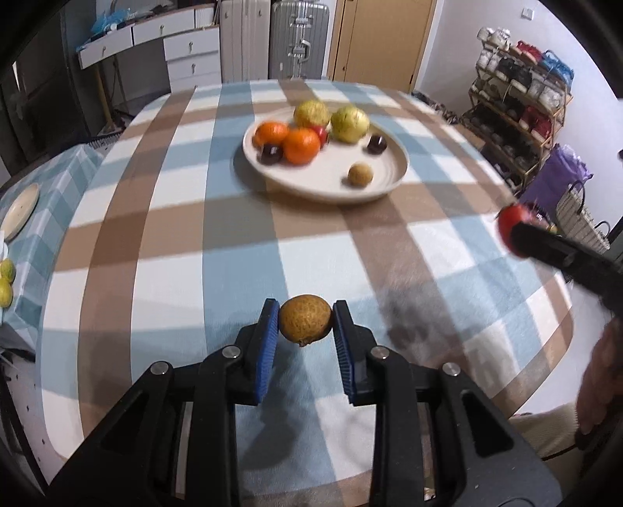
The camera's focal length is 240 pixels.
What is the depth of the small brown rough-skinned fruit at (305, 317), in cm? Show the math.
Physical span: about 2.6 cm
Edge pixels: (305, 294), (305, 346)
Span in pixels = 346 - 294 = 52 px
Distance from the camera = focal length * physical span / span in pixels = 240 * 2.6 / 52 = 12.0 cm
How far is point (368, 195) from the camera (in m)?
0.214
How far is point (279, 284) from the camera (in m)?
0.182
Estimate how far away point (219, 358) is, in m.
0.074
